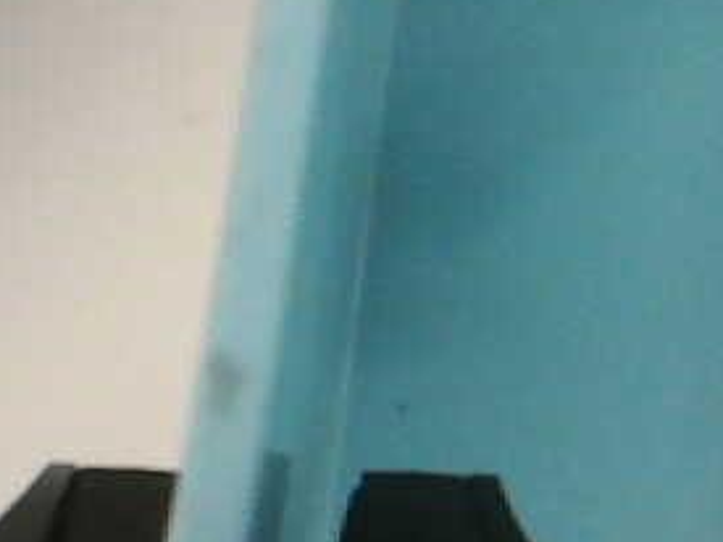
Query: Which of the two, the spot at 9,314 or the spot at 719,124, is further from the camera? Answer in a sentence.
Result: Ranking the spot at 9,314 and the spot at 719,124 by depth, the farther comes out as the spot at 9,314.
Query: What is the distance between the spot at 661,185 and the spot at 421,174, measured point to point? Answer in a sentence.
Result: Between the spot at 661,185 and the spot at 421,174, the distance is 0.037 metres.
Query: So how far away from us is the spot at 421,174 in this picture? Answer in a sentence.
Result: The spot at 421,174 is at a depth of 0.211 metres.
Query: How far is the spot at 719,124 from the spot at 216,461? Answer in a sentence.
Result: The spot at 719,124 and the spot at 216,461 are 0.130 metres apart.
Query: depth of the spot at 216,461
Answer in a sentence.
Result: The spot at 216,461 lies at roughly 0.100 metres from the camera.
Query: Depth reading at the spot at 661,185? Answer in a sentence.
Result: In camera coordinates, the spot at 661,185 has a depth of 0.206 metres.
